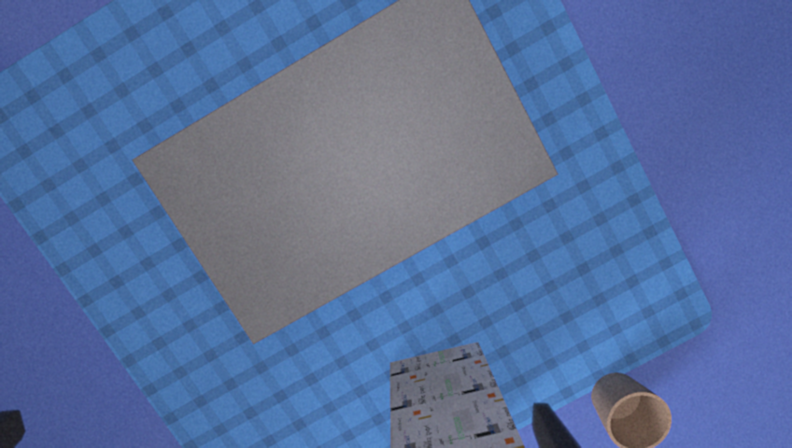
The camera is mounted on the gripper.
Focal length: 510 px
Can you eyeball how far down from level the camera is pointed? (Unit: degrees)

80 deg.

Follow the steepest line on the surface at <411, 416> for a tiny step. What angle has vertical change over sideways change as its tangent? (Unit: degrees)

90 deg.

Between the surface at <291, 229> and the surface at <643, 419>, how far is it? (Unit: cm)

32 cm.

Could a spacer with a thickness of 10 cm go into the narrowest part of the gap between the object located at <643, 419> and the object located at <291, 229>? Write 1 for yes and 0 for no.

1

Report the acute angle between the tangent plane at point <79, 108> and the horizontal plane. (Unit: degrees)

0 deg.

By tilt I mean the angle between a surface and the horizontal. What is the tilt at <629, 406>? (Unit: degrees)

1 deg.

